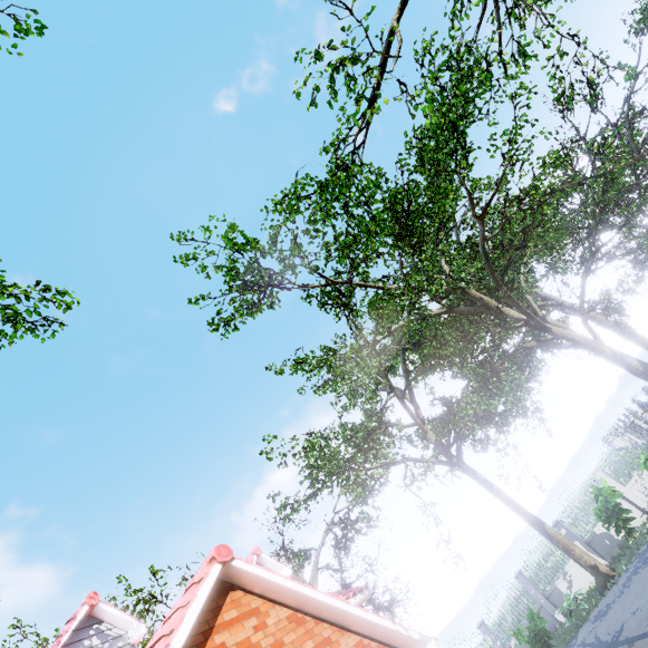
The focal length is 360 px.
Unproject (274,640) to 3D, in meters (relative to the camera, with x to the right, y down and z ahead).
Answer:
(-0.66, 4.38, 5.13)

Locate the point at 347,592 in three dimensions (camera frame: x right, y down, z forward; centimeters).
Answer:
(104, 1131, 1547)

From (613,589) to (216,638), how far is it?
17.2 meters

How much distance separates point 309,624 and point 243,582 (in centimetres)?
125

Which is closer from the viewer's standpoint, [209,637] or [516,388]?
[209,637]

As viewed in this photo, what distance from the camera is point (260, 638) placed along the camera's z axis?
5.04m

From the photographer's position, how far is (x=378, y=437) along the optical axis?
73.6 feet

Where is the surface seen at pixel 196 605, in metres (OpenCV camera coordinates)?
(-1.57, 3.48, 4.61)

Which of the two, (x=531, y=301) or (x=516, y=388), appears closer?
(x=516, y=388)

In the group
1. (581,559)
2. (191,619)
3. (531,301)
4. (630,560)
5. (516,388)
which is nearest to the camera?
(191,619)

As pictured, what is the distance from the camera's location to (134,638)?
31.4ft

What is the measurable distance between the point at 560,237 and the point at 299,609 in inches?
749

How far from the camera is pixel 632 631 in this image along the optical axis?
10.2 meters

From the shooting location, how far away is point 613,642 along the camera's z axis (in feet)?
35.8

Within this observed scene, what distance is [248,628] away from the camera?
5.06 m

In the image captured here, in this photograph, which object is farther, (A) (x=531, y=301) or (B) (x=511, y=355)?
(A) (x=531, y=301)

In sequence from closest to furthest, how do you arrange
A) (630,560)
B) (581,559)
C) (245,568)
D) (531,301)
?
(245,568) → (630,560) → (581,559) → (531,301)

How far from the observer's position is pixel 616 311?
20.7 m

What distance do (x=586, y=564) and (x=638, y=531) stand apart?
3.23 meters

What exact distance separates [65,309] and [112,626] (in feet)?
27.2

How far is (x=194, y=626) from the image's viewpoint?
4.68 metres

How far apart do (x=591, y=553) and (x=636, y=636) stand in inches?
340

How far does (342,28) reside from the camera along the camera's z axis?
643 centimetres
